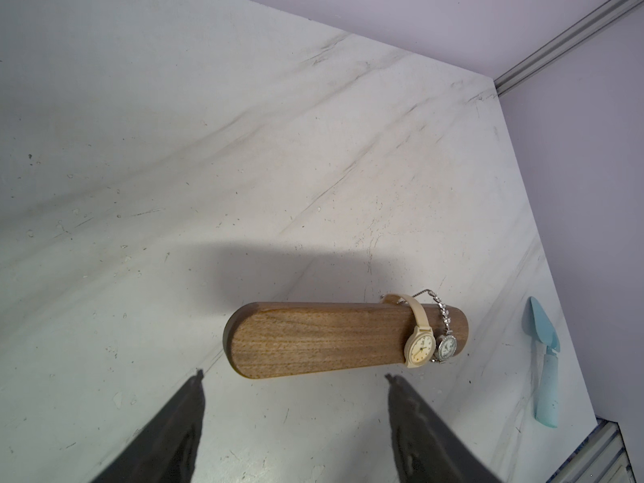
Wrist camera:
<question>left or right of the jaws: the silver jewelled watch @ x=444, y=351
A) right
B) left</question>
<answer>A) right</answer>
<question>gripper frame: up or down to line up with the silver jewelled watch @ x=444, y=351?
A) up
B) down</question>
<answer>B) down</answer>
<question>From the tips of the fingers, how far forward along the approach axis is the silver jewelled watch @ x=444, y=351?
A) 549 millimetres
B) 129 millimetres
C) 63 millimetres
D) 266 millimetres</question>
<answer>B) 129 millimetres</answer>
